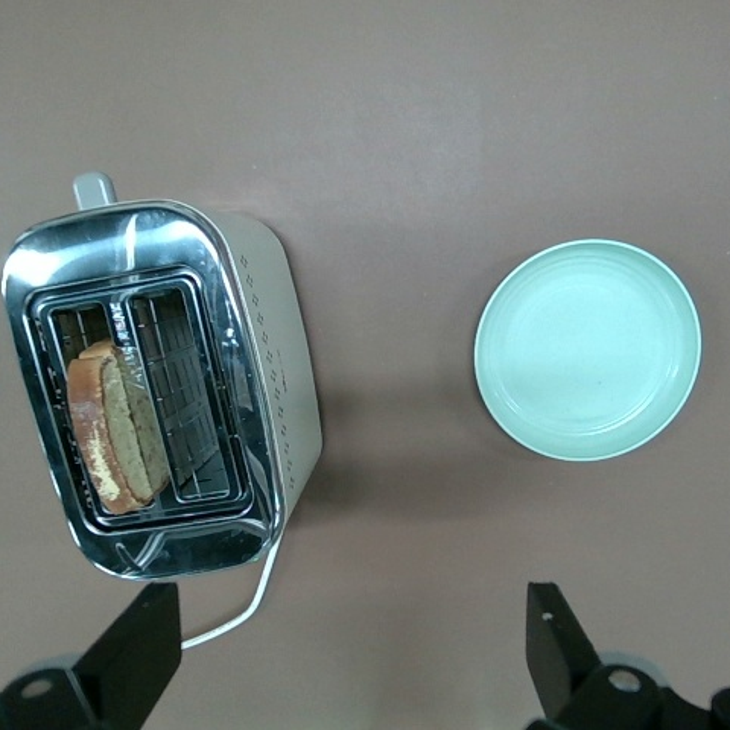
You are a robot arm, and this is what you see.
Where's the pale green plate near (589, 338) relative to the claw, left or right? right
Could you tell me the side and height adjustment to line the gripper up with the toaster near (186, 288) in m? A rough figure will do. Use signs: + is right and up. -0.12, 0.10
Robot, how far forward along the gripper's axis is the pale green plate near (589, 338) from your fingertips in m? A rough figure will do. 0.38
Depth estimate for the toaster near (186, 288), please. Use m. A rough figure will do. 0.36
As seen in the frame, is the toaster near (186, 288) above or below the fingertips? above
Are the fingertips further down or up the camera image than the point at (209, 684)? up
